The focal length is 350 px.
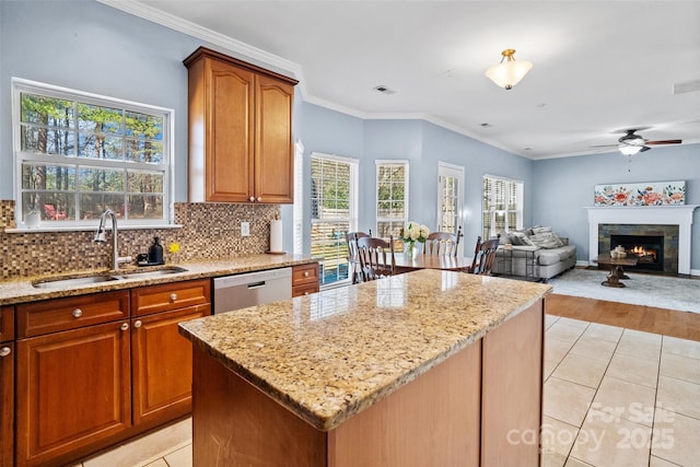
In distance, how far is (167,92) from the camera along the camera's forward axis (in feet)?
8.74

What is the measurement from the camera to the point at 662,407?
233 centimetres

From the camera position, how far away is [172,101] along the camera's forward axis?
2.69 m

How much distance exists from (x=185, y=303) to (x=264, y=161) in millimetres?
1337

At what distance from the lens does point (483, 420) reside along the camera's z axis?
3.85ft

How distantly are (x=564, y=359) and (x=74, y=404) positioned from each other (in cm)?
355

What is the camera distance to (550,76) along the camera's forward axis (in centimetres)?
385

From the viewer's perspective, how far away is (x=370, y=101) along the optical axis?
183 inches

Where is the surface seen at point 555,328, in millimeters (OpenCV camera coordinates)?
(2260, 1049, 3855)

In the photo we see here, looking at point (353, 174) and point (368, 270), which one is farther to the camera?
point (353, 174)

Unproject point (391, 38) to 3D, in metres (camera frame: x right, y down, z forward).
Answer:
(0.36, -1.71, 3.07)

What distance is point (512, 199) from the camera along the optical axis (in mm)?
8383

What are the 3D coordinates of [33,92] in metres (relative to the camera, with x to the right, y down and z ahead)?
(-1.96, -0.87, 2.16)

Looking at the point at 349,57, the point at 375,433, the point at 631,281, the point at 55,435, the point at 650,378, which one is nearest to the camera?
the point at 375,433

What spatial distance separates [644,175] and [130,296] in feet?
32.1

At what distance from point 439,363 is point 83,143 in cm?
269

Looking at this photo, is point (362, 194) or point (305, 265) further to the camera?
point (362, 194)

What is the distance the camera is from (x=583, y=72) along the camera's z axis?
12.4ft

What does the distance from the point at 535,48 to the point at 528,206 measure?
259 inches

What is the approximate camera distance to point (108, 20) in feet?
7.86

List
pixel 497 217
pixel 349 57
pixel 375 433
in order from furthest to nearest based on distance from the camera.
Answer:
pixel 497 217, pixel 349 57, pixel 375 433

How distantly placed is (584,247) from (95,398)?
9742mm

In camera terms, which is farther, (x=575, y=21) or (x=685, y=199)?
(x=685, y=199)
